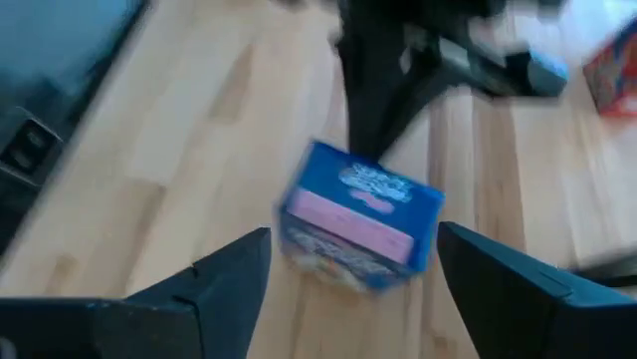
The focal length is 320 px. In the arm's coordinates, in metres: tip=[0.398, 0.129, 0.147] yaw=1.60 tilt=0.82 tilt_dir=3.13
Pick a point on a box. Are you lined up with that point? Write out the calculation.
Box: at (359, 213)
Going straight down, the gripper lands at: (327, 294)
Error right in the picture ≈ 0.008 m
Error up in the picture ≈ 0.020 m
Picture right, in the arm's axes = (cos(yaw), sin(yaw)) = (cos(1.60), sin(1.60)) = (-0.029, 1.000)
Picture up, in the arm's axes = (-sin(yaw), cos(yaw)) = (-1.000, -0.029)
Move = error right · picture right + error up · picture up = 0.008 · (-0.029, 1.000) + 0.020 · (-1.000, -0.029) = (-0.020, 0.007) m
Target = tip + move = (0.398, 0.129) + (-0.020, 0.007) = (0.378, 0.136) m
Length of the move = √((-0.020)² + 0.007²) = 0.021 m
Lined up (within 0.02 m)? 0.021 ≥ 0.02, so no
